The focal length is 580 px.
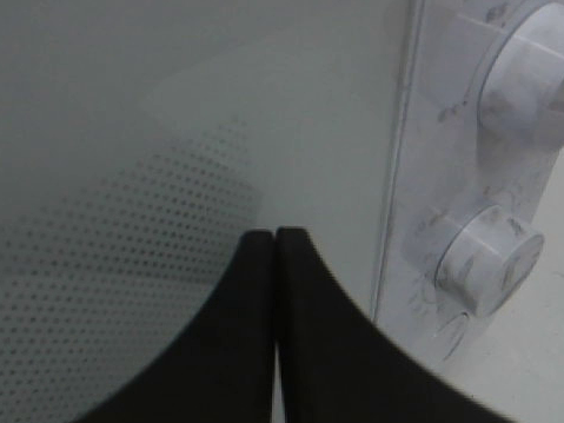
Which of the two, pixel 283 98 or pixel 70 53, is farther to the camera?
pixel 283 98

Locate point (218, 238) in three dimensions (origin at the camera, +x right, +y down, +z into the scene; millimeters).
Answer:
(-13, 5, 116)

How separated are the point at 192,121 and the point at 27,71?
0.029m

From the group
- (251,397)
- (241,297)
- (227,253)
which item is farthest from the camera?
(227,253)

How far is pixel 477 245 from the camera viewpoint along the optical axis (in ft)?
0.608

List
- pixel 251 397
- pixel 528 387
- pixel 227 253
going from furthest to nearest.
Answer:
pixel 528 387, pixel 227 253, pixel 251 397

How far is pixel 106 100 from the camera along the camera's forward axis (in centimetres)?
8.4

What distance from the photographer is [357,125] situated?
0.126 meters

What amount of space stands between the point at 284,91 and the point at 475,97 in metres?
0.063

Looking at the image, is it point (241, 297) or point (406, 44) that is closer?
point (241, 297)

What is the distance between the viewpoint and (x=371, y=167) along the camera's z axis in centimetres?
13.9

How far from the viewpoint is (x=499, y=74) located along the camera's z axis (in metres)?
0.140

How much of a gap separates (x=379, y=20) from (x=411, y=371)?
69 millimetres

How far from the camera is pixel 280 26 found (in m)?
0.098

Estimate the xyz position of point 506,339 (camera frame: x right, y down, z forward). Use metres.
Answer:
(0.115, 0.065, 0.309)

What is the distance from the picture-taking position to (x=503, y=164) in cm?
18.0

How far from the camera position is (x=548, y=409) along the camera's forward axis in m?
0.282

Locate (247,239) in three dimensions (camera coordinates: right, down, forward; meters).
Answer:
(-0.007, 0.005, 0.112)

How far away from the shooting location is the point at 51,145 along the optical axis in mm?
82

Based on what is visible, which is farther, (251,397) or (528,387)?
(528,387)

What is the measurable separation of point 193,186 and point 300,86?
28 mm

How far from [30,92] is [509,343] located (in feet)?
0.941
